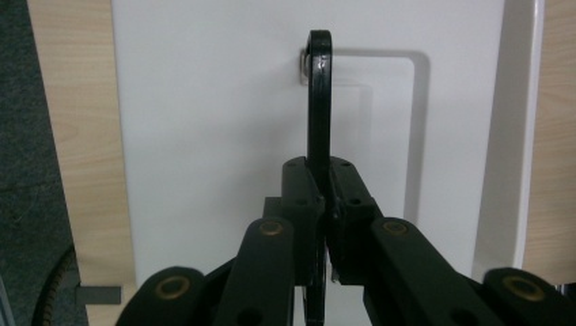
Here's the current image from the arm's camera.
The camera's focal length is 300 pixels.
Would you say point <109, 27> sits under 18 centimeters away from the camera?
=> no
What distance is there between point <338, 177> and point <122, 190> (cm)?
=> 26.9 centimeters
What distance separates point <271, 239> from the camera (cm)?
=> 6.9 centimeters
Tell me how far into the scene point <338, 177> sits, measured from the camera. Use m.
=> 0.095 meters
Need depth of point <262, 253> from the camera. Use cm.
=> 6.4 centimeters
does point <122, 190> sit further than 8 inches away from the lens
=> yes
